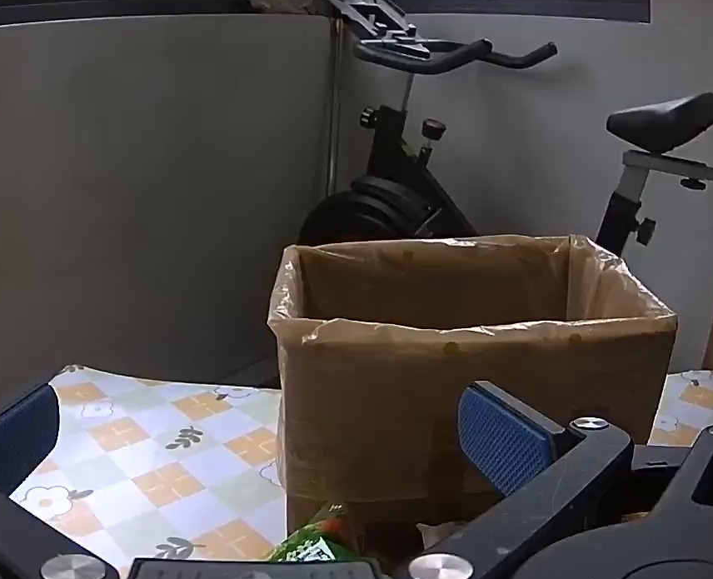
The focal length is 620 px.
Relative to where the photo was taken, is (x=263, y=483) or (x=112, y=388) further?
(x=112, y=388)

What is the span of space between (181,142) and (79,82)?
1.010 ft

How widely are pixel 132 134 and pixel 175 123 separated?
0.398ft

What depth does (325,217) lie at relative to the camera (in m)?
1.587

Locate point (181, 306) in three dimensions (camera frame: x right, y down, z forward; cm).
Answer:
(-43.9, 4.8, 152.0)

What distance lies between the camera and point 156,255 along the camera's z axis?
1.414 metres

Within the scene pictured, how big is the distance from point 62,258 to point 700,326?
1.452m

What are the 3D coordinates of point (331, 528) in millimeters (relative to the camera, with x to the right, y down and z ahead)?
(-14, 179, 437)

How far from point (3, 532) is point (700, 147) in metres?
1.428

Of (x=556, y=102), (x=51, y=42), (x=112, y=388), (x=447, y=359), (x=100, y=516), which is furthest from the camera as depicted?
(x=556, y=102)

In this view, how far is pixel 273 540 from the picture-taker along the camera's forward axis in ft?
1.708

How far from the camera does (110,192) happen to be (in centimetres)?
126.7

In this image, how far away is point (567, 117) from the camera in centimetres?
139.3

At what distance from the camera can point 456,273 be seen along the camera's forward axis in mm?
581

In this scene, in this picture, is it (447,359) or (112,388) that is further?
(112,388)

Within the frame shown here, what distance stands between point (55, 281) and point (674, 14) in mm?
1491

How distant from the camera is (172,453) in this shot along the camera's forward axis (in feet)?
2.052

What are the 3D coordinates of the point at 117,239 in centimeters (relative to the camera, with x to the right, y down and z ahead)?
(-53.5, -10.8, 131.3)

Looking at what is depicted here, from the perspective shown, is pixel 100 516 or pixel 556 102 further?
pixel 556 102

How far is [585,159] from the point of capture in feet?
4.574

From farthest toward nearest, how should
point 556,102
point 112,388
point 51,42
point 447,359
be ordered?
point 556,102, point 51,42, point 112,388, point 447,359

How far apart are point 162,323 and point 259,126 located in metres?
0.572

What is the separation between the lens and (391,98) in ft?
4.562
